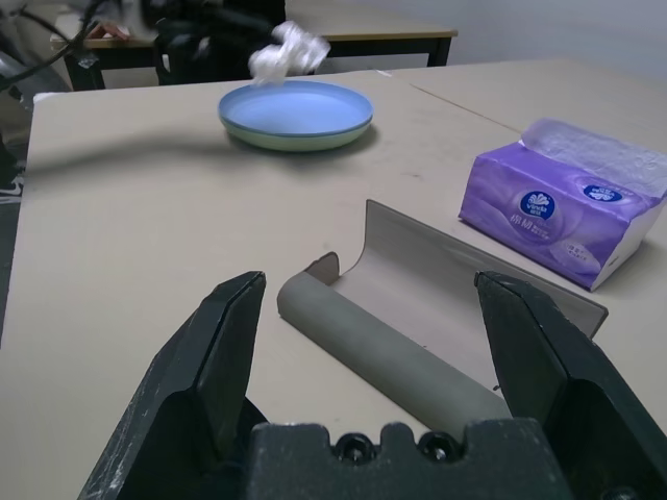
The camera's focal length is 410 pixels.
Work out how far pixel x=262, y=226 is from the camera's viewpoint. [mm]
334 millimeters.

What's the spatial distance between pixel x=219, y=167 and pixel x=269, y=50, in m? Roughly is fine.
0.12 meters.

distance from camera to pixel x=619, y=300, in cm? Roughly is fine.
28 centimeters.

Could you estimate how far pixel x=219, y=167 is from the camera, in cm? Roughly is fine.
42 centimeters.

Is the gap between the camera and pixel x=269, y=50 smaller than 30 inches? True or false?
True.

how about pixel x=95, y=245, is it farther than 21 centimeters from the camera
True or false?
True.

